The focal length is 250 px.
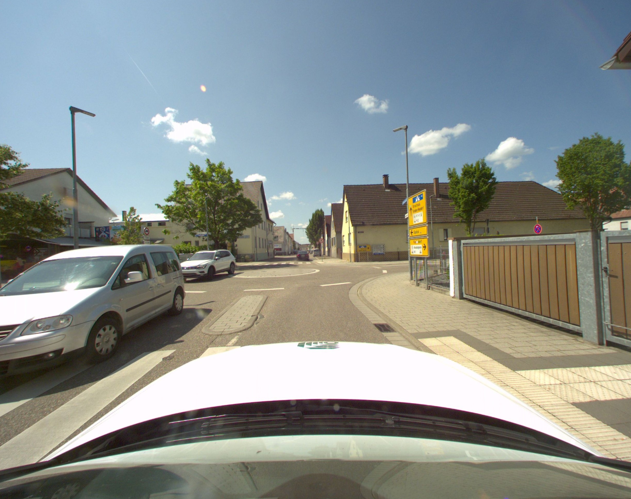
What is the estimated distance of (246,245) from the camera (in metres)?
38.8

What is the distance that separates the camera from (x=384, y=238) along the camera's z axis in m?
26.4

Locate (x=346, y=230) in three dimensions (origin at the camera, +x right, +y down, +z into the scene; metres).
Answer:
(3.75, -2.25, 30.67)

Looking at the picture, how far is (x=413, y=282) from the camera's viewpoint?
972cm

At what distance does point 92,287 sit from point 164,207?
74.1 feet

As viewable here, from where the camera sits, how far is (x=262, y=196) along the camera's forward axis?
153 feet

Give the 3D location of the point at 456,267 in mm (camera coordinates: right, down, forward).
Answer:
(3876, 479, 6903)

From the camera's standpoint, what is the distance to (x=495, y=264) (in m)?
5.58

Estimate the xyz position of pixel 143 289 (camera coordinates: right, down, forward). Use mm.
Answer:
(-3266, 743, 4761)

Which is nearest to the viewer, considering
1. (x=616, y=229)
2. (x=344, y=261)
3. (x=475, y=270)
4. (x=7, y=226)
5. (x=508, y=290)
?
(x=616, y=229)

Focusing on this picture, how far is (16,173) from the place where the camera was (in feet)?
26.1

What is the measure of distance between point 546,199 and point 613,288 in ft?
114

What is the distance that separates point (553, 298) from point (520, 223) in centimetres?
2943

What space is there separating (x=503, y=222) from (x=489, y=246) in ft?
88.5

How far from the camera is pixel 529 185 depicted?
30.6 meters

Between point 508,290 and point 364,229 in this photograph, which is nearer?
point 508,290

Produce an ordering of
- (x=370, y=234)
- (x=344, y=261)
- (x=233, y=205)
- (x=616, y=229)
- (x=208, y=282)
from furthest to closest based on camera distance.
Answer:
(x=344, y=261) → (x=370, y=234) → (x=233, y=205) → (x=208, y=282) → (x=616, y=229)

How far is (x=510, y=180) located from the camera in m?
31.1

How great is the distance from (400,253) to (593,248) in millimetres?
23246

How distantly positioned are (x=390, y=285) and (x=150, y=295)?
24.8ft

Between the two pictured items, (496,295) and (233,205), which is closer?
(496,295)

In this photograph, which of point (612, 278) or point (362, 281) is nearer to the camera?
point (612, 278)

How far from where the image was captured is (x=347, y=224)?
2940 centimetres
